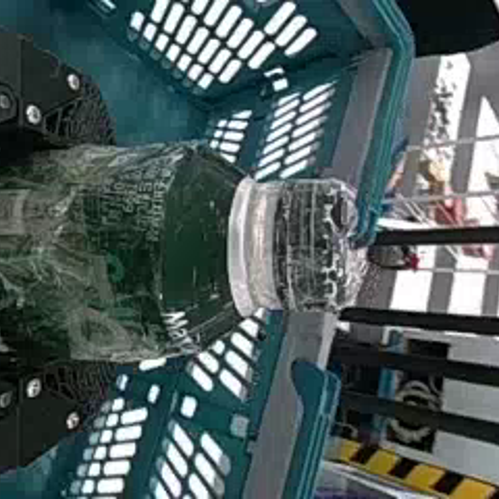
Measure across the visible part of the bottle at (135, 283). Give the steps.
Physical size ≈ 6.6 cm
Opposite edges: (132, 151), (137, 361)
Size in the image = sqrt((137 - 132)^2 + (361 - 151)^2) = 210 px
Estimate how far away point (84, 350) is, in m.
0.143
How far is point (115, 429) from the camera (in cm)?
36.7
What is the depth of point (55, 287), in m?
0.133
